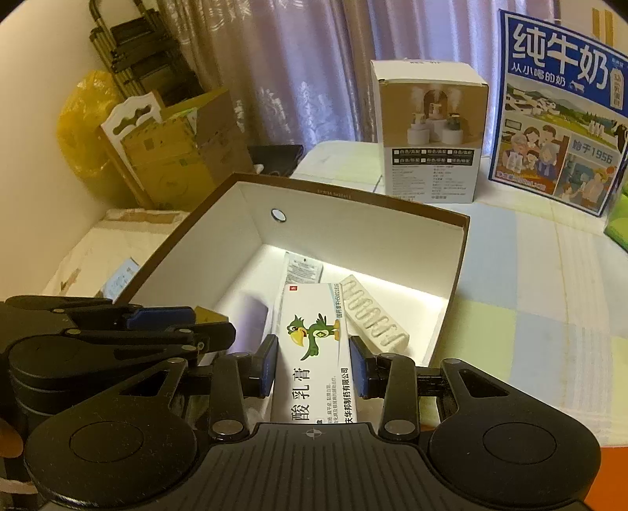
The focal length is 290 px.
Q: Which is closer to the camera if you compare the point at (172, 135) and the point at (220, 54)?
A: The nearer one is the point at (172, 135).
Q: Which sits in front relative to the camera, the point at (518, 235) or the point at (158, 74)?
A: The closer one is the point at (518, 235).
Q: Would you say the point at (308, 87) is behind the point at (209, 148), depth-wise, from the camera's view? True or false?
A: true
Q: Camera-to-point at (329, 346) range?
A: I'd estimate 133 mm.
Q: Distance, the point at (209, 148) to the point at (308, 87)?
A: The distance is about 690 mm.
